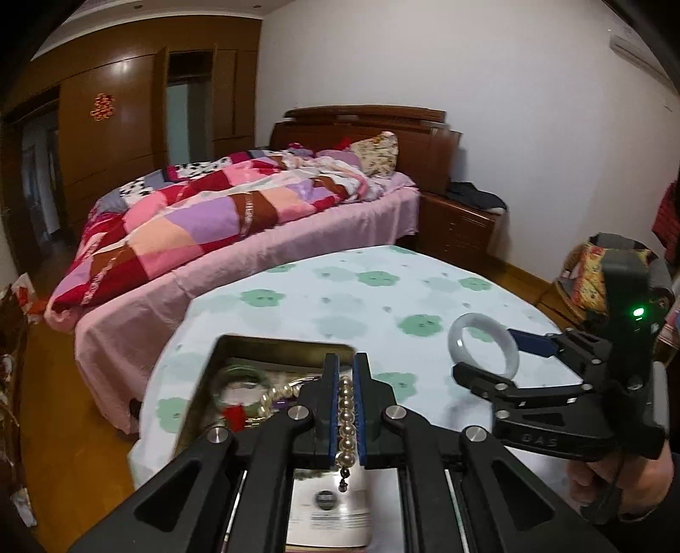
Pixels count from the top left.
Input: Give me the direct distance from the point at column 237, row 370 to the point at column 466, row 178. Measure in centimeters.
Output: 194
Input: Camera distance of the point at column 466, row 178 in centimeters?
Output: 163
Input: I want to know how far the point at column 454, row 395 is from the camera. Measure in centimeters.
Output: 26
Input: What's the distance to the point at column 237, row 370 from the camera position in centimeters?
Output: 25
